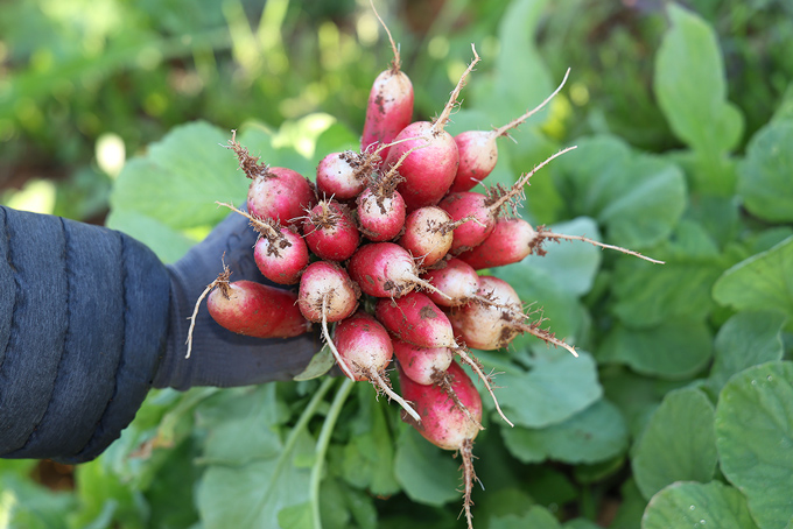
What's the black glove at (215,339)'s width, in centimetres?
About 8.6 centimetres.
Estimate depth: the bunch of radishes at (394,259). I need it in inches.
About 14.9 inches.
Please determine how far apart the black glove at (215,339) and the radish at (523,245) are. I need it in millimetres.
Close to 182 millimetres.
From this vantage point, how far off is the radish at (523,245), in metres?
Looks like 0.416 metres.
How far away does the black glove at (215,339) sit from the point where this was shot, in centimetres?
45.1 centimetres.
